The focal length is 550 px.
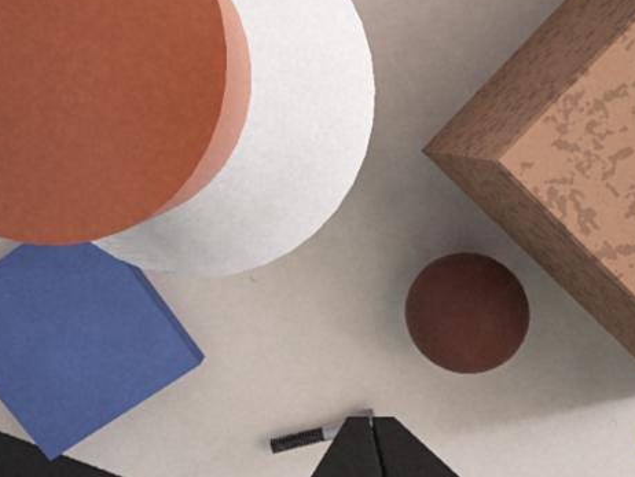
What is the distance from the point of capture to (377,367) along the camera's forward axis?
0.684 feet

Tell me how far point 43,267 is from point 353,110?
0.513ft

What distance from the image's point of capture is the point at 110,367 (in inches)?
8.00

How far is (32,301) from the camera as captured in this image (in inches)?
7.86

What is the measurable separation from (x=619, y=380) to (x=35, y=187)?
21.8cm

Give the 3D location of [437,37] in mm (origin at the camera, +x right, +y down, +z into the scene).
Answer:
(40, -67, 187)

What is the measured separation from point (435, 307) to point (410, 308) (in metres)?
0.011

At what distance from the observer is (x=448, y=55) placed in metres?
0.188

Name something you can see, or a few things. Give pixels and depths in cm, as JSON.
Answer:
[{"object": "bottle", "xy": [165, 114], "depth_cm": 4.4}, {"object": "bolt", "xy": [312, 435], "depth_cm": 20.8}, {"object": "tile", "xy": [72, 340], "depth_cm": 20.2}, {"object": "ball", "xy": [466, 312], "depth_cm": 16.4}]

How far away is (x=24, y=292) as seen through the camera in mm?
199

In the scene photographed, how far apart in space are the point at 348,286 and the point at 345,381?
3.7 cm

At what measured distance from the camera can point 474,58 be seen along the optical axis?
188 millimetres

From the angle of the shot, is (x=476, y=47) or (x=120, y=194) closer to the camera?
(x=120, y=194)

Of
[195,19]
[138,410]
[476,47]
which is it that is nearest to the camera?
[195,19]

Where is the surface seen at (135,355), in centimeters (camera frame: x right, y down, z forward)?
(-6.6, 4.3, 20.2)

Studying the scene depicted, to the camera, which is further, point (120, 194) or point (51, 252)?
point (51, 252)

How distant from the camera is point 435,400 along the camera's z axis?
21.0 centimetres

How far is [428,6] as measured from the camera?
0.185m
